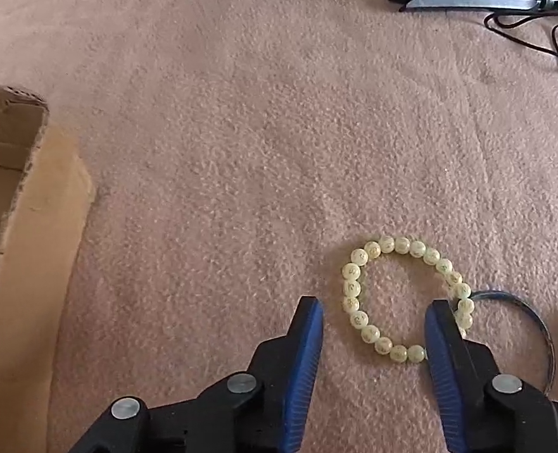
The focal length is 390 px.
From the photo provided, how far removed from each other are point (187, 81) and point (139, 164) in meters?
0.06

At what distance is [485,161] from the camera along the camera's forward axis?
201mm

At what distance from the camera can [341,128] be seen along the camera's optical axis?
204mm

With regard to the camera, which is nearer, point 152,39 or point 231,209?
point 231,209

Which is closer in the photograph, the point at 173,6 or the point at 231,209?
the point at 231,209

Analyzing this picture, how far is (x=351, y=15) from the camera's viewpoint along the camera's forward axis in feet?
0.81

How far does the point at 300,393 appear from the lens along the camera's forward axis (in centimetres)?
8.5

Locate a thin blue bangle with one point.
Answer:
(548, 341)

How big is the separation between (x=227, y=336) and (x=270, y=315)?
21 millimetres

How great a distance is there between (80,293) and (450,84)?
0.25 m

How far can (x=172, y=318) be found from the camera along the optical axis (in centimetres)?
16.2

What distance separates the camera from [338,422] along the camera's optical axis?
0.15 meters

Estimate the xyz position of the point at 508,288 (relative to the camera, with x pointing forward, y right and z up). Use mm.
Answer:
(171, 114, -33)

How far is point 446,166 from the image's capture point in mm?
197

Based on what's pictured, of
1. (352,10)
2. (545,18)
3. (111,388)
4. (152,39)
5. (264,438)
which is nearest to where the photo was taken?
(264,438)

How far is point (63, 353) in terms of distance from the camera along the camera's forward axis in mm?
153

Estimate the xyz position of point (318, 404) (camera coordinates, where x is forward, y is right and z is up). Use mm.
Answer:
(150, 13, -74)

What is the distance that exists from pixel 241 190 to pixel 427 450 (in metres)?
0.15

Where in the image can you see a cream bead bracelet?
(401, 247)

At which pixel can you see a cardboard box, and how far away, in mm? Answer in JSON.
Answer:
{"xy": [52, 204], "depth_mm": 137}
